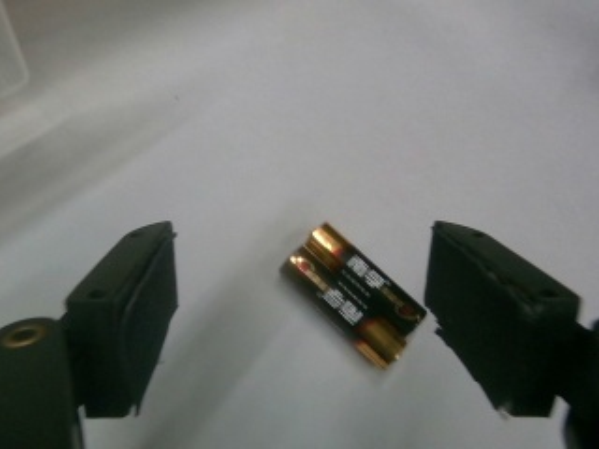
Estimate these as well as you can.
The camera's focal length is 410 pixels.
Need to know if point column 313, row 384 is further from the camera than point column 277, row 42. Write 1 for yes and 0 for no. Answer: 0
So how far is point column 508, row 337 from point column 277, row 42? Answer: That's roughly 198 mm.
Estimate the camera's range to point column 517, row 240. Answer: I'd estimate 197 mm.
